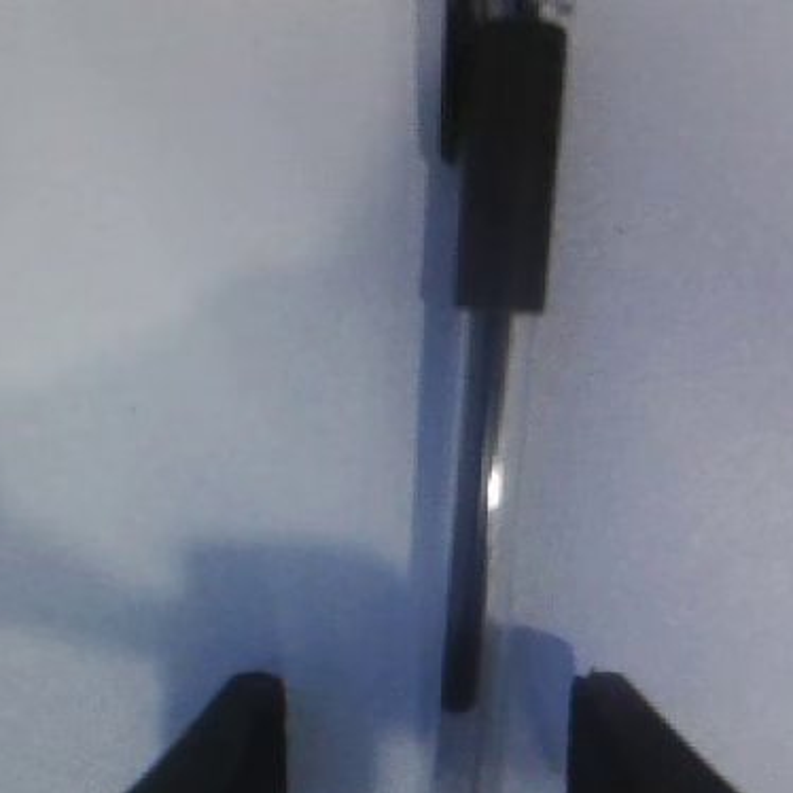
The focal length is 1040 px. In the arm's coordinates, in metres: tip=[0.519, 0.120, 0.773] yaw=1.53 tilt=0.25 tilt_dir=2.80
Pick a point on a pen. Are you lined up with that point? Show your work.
Pen: pixel (503, 43)
Going straight down, the gripper lands at: (424, 734)
Offset right in the image ≈ 0.007 m
Offset up in the image ≈ 0.077 m
Image right, in the arm's axes = (cos(yaw), sin(yaw)) = (cos(1.53), sin(1.53)) = (0.041, 0.999)
Image up, in the arm's axes = (-sin(yaw), cos(yaw)) = (-0.999, 0.041)
Move = offset right × image right + offset up × image up = 0.007 × (0.041, 0.999) + 0.077 × (-0.999, 0.041) = (-0.077, 0.010) m
Target = tip + move = (0.519, 0.120) + (-0.077, 0.010) = (0.442, 0.130) m
Distance to move = √((-0.077)² + 0.010²) = 0.078 m
Lined up (within 0.02 m)? 0.078 ≥ 0.02, so no
